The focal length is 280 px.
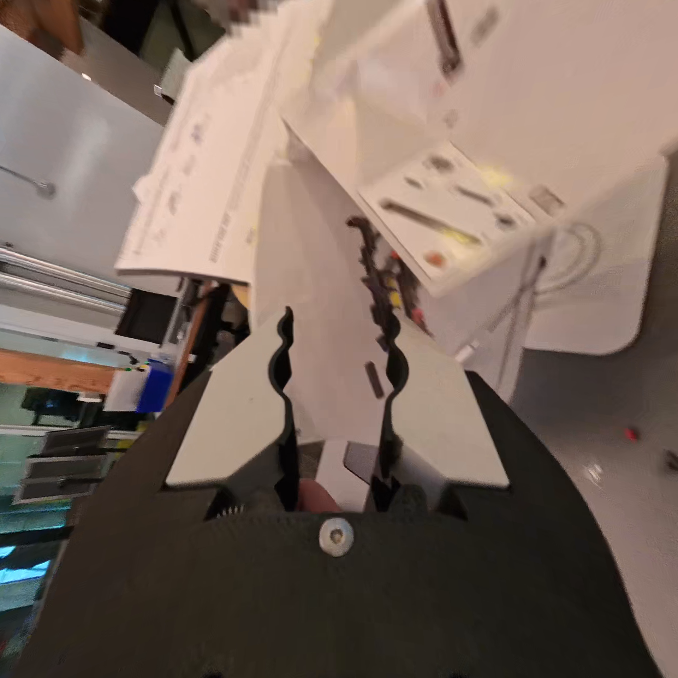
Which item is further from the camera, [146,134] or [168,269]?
[146,134]

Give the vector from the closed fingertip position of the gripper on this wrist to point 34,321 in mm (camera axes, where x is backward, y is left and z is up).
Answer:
(-2593, 2939, 153)

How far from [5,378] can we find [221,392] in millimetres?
2645

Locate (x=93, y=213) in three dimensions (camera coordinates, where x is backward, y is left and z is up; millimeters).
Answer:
(-3396, 2936, 1495)

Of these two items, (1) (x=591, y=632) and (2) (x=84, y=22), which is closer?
(1) (x=591, y=632)

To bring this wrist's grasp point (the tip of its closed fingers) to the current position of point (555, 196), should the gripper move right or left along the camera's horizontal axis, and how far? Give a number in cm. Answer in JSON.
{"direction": "right", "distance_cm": 7.7}

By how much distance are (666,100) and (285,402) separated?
0.136 m

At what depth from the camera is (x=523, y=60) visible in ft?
0.339

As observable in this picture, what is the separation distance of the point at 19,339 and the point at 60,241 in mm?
1209

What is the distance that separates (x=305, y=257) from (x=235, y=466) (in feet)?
0.564

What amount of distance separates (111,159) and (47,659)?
16.062 feet

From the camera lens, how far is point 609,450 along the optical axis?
26.5cm

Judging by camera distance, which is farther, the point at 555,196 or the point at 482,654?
the point at 555,196

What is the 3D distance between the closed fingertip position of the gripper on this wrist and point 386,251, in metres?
0.074

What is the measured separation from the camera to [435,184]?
12.3 centimetres

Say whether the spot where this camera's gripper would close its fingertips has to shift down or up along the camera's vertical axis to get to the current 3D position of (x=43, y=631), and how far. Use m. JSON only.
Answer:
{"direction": "down", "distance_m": 0.059}

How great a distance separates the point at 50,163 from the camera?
3154 mm

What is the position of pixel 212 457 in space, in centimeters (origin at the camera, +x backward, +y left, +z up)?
(-6.6, 2.9, -2.8)

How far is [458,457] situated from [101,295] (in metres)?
4.503

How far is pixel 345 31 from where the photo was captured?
246 mm

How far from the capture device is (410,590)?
4.3cm

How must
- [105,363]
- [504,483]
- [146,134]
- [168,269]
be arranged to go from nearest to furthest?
[504,483] → [168,269] → [105,363] → [146,134]

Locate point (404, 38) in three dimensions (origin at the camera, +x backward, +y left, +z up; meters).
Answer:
(-0.133, -0.030, 0.140)

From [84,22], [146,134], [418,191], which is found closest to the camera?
[418,191]

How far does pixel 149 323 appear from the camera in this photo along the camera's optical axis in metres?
2.436

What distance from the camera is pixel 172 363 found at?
1490 mm

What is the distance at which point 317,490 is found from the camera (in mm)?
365
